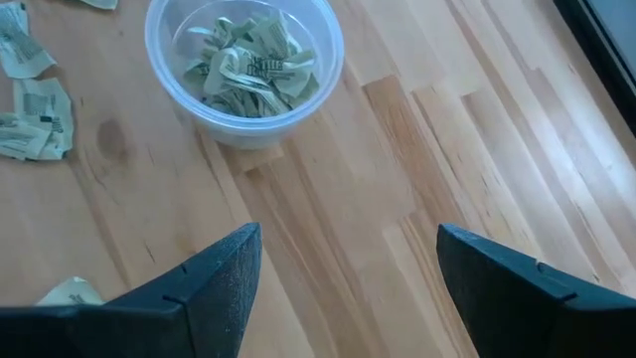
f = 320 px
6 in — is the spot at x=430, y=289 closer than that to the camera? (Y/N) N
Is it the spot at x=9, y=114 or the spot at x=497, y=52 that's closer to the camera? The spot at x=9, y=114
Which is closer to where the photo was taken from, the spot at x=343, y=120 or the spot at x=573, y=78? The spot at x=343, y=120
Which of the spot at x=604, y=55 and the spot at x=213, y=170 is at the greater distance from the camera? The spot at x=604, y=55
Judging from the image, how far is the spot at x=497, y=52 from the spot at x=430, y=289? 9.9 in
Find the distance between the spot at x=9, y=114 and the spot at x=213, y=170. 5.2 in
